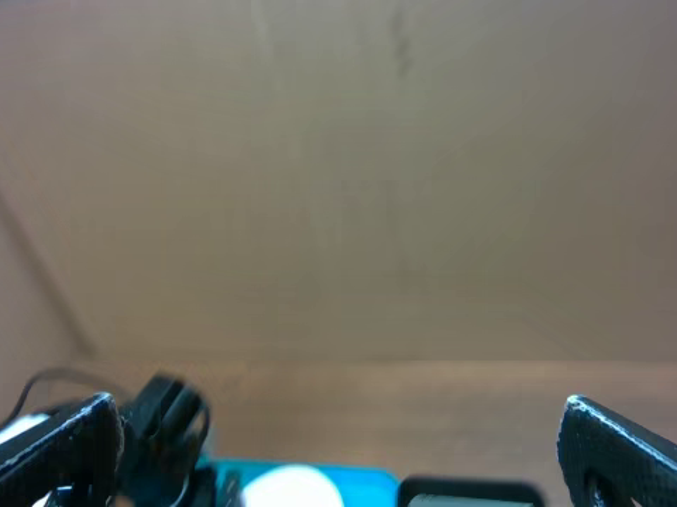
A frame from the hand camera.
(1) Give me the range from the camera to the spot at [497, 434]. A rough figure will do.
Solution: 70 centimetres
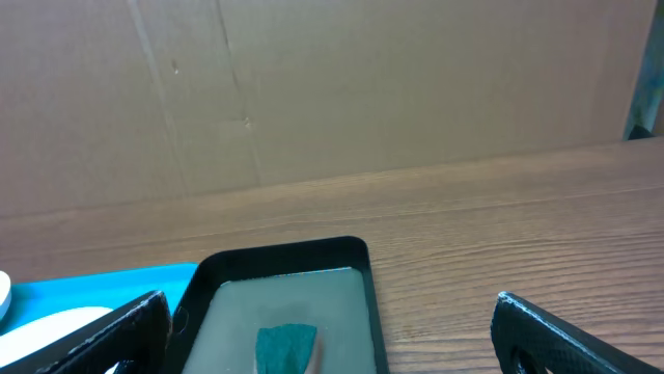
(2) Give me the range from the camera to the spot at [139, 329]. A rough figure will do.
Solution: 8 centimetres
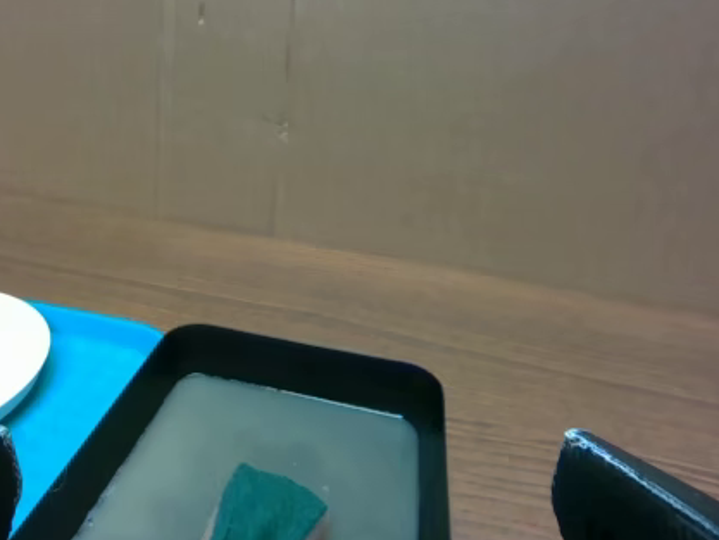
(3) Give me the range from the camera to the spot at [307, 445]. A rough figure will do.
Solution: 35 centimetres
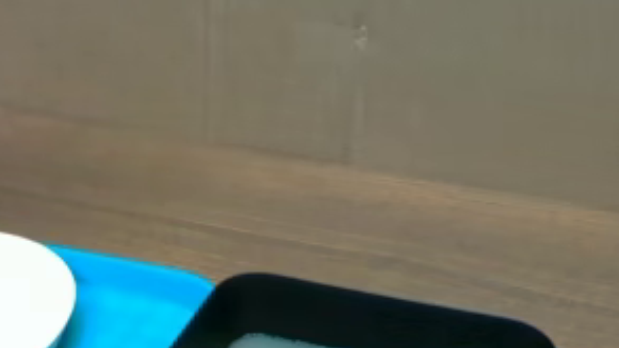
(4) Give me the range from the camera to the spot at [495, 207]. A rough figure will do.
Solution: 58 centimetres
